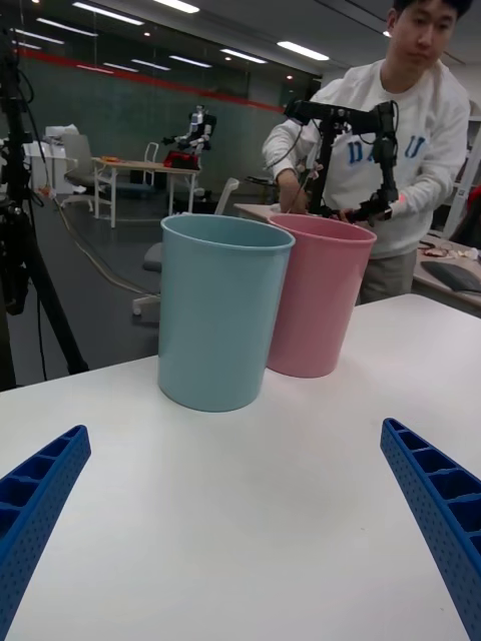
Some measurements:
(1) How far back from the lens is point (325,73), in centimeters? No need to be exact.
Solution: I'd say 526 cm.
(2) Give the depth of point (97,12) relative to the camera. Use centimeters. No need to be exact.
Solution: Maybe 421 cm.
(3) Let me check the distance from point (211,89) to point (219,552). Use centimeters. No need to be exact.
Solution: It comes to 578 cm.
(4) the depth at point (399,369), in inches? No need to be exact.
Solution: 25 in from the camera.
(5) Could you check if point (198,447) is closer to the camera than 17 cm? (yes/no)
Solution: no
